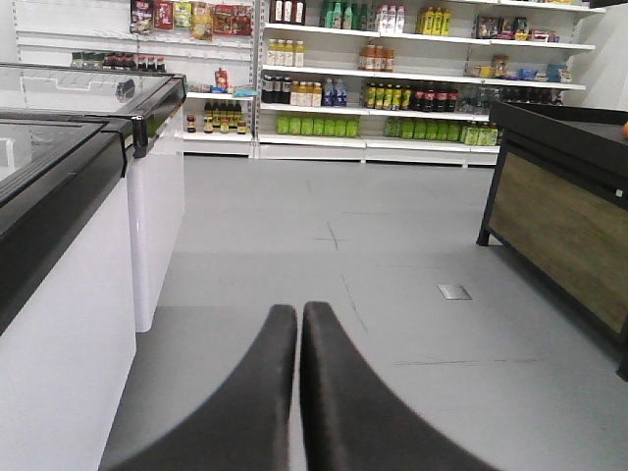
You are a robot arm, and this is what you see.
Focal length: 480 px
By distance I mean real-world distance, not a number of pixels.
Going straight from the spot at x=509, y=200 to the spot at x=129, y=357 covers 1.9 meters.
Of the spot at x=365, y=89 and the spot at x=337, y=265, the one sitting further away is the spot at x=365, y=89.
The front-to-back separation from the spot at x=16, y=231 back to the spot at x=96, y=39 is 3.3 meters.
